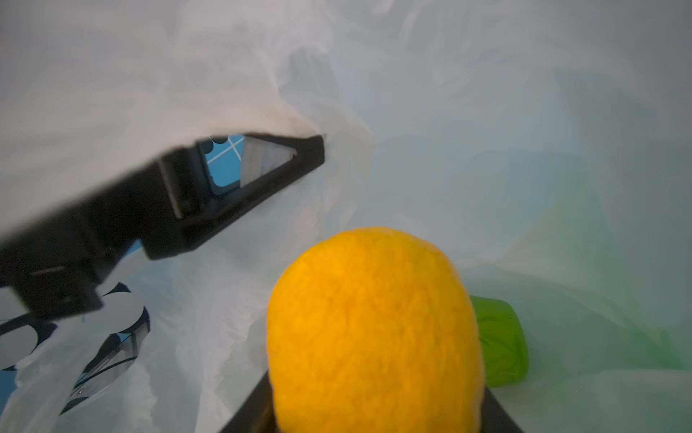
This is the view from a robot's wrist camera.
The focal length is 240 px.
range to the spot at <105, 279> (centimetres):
8.2
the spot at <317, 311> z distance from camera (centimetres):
5.7
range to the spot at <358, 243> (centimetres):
6.2
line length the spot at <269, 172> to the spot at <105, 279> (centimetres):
7.1
